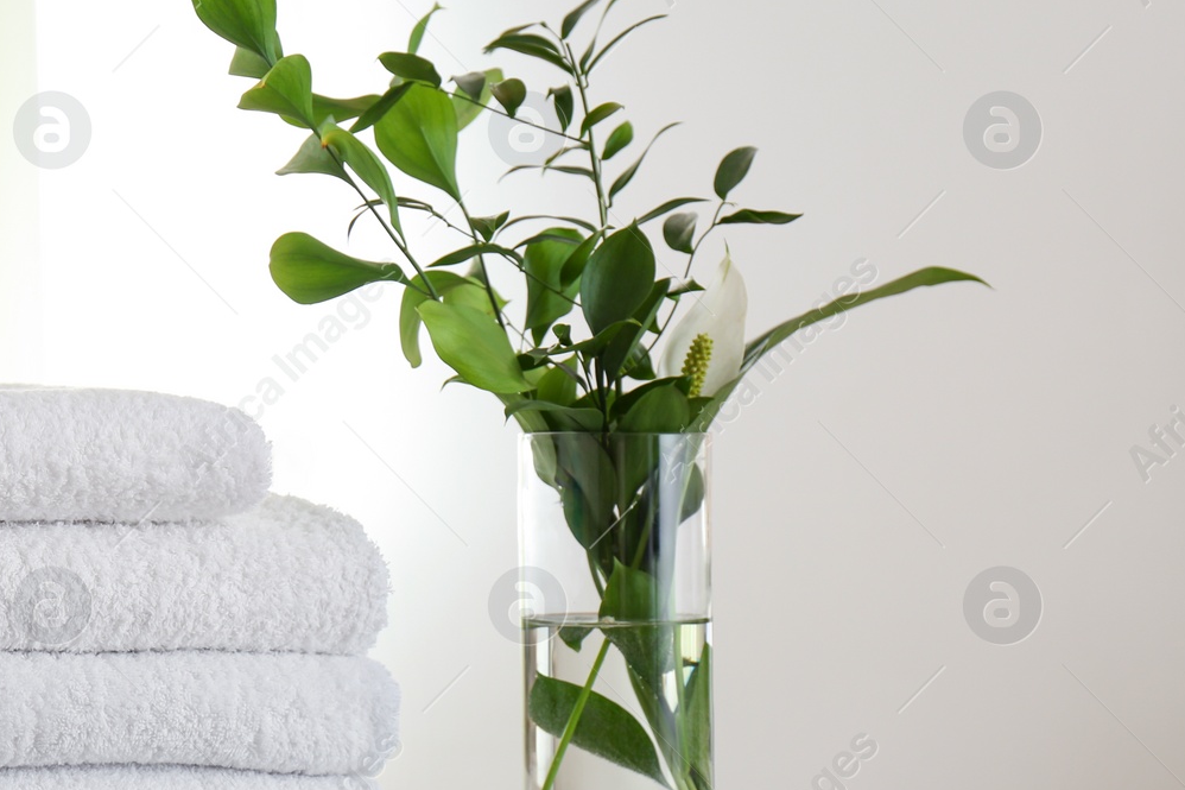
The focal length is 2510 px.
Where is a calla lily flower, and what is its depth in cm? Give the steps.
Pixel: (714, 324)
Endpoints: (699, 393), (733, 257)
Size in pixels = sqrt((733 - 699)^2 + (393 - 257)^2) = 140 px
Actual size ≈ 5.9 cm
Distance from the camera = focal length * actual size / size in pixels = 2510 * 5.9 / 140 = 105.8 cm
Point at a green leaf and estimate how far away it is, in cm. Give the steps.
Pixel: (842, 305)
Endpoints: (715, 397), (975, 276)
Size in pixels = sqrt((975 - 715)^2 + (397 - 276)^2) = 287 px
Actual size ≈ 11.9 cm
Distance from the camera = focal length * actual size / size in pixels = 2510 * 11.9 / 287 = 104.1 cm
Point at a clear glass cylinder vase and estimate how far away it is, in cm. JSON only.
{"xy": [616, 657], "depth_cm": 105.1}
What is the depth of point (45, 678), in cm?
100.0
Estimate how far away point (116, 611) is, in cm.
101.0
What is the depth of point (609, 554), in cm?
105.8
